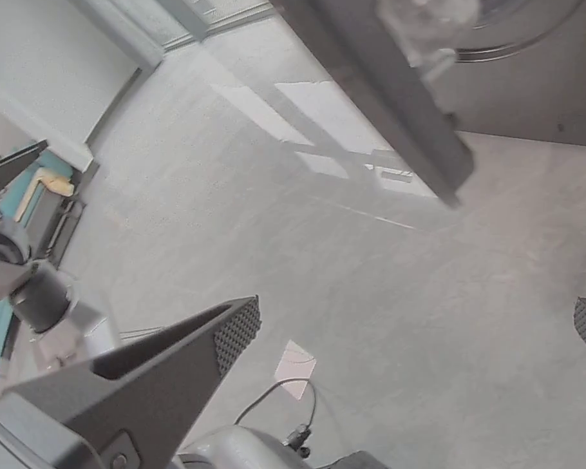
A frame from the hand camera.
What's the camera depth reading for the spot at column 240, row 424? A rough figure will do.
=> 81 centimetres.
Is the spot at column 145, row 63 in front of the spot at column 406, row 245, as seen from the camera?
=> No.
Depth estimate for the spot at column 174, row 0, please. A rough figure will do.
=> 224 centimetres.
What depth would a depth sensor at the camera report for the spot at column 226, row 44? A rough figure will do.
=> 206 centimetres.
